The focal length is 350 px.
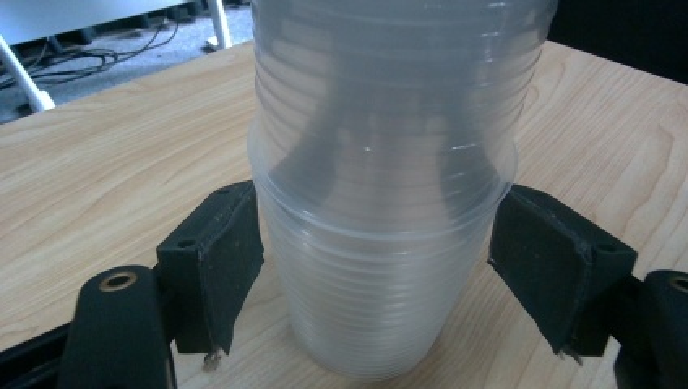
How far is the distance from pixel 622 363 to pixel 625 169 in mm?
224

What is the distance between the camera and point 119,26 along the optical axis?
1777 mm

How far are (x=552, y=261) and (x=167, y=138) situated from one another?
256 millimetres

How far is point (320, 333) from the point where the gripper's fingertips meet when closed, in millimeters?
45

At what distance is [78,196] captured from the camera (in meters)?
0.215

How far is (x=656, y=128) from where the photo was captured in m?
0.271

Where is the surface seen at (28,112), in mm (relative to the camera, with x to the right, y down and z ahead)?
(-1187, -311, 1315)

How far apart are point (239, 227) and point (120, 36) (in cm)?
213.8

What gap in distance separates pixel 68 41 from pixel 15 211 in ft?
6.310

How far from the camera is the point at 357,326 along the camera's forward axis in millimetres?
116

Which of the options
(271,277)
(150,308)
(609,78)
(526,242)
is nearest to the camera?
(150,308)

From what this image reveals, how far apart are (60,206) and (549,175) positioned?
0.307 metres

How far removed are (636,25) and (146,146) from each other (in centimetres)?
116.4

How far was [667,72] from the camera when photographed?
88.1 centimetres

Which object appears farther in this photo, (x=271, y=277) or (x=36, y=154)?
(x=36, y=154)

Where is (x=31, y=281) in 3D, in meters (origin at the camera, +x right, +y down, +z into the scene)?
(-0.157, 0.043, 0.175)

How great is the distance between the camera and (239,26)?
1.856 meters

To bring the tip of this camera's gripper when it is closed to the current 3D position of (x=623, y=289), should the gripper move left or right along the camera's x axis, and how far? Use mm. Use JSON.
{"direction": "right", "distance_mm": 47}

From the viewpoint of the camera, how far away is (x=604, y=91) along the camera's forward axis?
0.308 m

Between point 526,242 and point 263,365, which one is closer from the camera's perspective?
point 526,242

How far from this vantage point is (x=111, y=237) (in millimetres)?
194

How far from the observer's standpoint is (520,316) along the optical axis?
0.165 meters

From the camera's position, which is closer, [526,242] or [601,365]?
[526,242]

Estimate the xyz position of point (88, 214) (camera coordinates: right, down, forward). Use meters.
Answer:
(-0.150, 0.012, 0.205)

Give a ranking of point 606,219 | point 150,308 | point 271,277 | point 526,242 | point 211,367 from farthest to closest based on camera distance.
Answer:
1. point 606,219
2. point 271,277
3. point 211,367
4. point 526,242
5. point 150,308

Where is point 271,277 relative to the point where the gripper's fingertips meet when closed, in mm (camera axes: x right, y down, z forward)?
(-46, 35, 65)

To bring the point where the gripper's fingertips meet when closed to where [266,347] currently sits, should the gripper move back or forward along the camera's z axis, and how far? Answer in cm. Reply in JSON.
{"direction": "forward", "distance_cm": 4.1}
